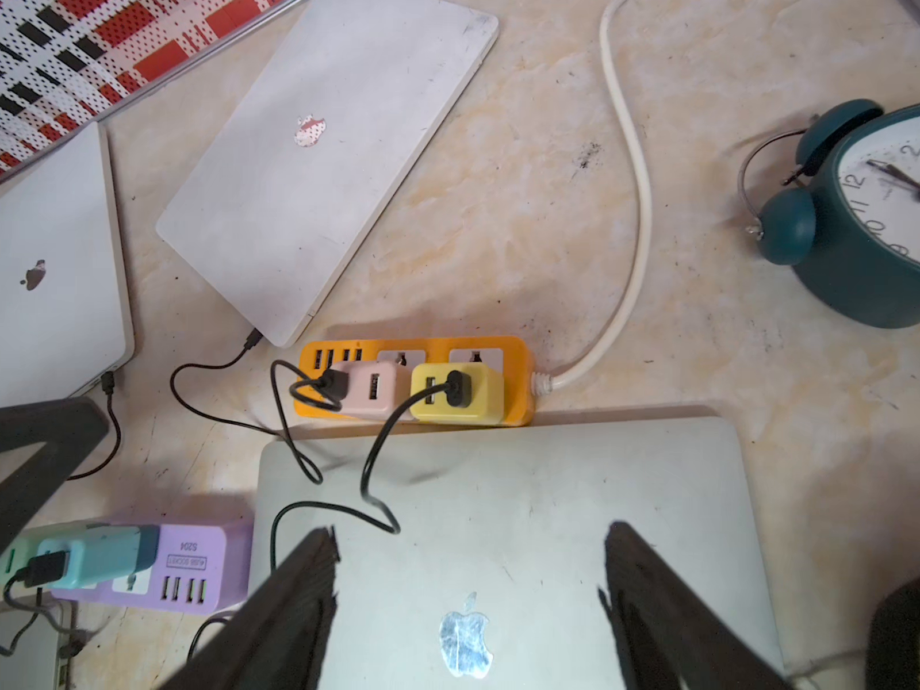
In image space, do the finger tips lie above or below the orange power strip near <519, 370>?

Below.

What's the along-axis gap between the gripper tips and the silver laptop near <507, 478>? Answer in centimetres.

10.7 centimetres.

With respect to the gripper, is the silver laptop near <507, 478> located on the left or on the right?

Right.

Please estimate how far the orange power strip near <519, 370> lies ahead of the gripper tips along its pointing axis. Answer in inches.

5.1 inches.

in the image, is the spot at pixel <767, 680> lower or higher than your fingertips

Lower.

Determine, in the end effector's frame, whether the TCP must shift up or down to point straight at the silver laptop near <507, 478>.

Down.

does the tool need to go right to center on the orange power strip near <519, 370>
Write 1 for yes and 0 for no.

1

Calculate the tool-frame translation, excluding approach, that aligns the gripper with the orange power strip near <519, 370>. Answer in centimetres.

Right: 3.0 centimetres / down: 2.7 centimetres.

